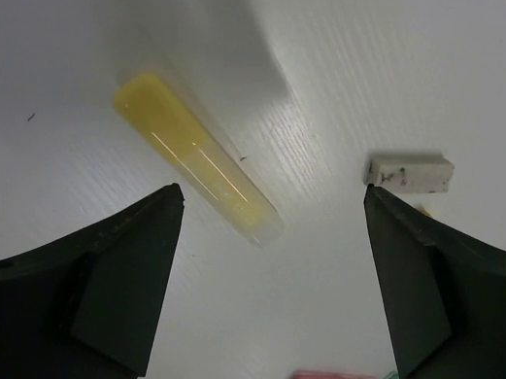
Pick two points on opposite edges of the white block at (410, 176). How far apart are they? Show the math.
Physical size ≈ 2.2 cm
Endpoints: (410, 157), (410, 192)
Size in pixels = 192 - 157 = 35 px
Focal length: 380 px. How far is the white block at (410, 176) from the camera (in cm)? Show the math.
Depth = focal length · physical size / size in pixels = 380 · 2.2 / 35 = 23.9 cm
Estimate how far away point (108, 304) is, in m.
0.09
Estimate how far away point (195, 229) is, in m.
0.22
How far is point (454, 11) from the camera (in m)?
0.21
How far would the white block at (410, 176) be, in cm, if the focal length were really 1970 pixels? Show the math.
Depth = focal length · physical size / size in pixels = 1970 · 2.2 / 35 = 123.8 cm
